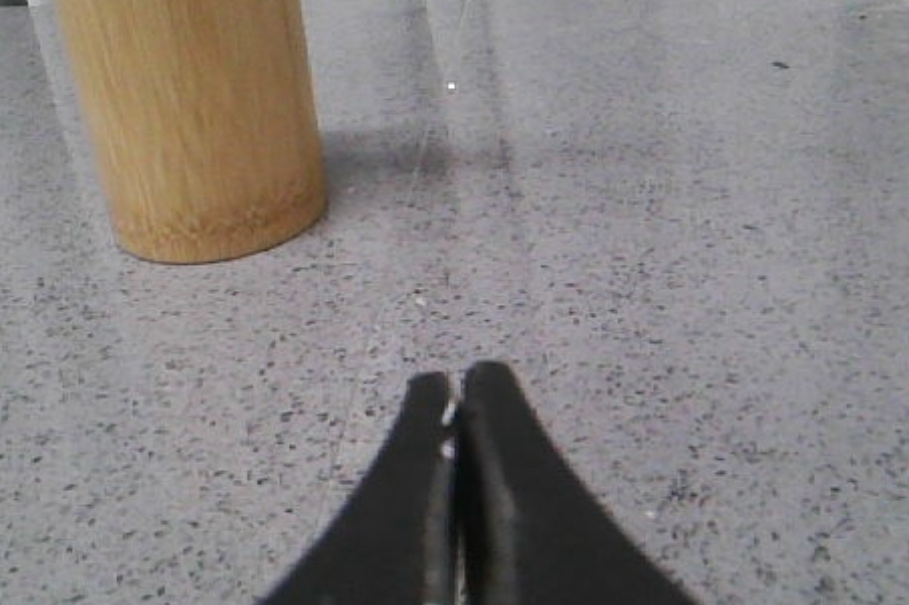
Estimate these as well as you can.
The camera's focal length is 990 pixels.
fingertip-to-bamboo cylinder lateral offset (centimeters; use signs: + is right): -8.8
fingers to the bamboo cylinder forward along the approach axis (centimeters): 20.0
